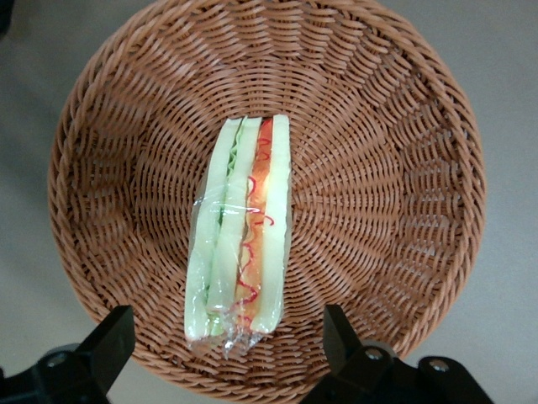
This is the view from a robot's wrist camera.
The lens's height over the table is 272 millimetres.
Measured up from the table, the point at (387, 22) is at 57 millimetres.
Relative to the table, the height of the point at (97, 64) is 56 millimetres.
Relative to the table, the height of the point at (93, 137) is 43 millimetres.
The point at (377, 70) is 37 millimetres above the table.
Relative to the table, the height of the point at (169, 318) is 27 millimetres.
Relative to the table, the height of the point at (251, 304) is 124 millimetres.
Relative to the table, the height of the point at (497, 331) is 0 millimetres.
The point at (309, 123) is 19 millimetres above the table.
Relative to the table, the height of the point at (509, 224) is 0 millimetres.
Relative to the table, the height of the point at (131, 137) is 20 millimetres.
